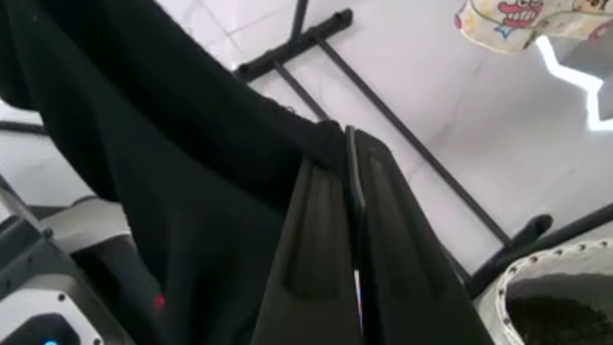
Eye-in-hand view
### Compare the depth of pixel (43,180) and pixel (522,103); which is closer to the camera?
pixel (43,180)

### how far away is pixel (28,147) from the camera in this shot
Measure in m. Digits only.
1.05

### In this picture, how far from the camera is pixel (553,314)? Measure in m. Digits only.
1.00

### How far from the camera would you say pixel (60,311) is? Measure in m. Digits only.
0.50

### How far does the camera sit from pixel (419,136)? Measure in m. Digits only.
1.23

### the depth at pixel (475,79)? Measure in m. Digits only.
1.32

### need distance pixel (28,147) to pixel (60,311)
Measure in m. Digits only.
0.67

